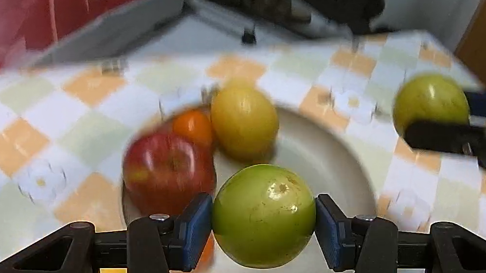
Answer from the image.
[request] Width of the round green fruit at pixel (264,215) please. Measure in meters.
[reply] 0.038 m.
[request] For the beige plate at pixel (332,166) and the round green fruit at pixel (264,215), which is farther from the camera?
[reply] The beige plate.
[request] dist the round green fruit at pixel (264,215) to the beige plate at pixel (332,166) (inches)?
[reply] 7.9 in.
